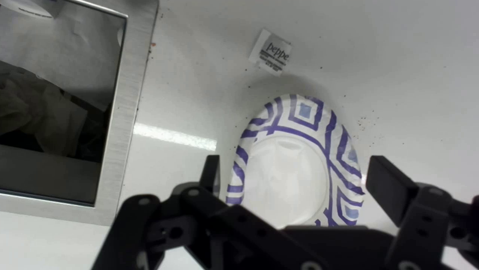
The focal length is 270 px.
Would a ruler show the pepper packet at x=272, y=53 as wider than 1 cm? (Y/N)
Y.
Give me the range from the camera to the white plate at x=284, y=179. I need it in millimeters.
255 mm.
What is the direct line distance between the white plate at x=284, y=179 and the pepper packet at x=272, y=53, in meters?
0.114 m.
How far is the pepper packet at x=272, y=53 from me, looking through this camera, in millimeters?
215 mm.
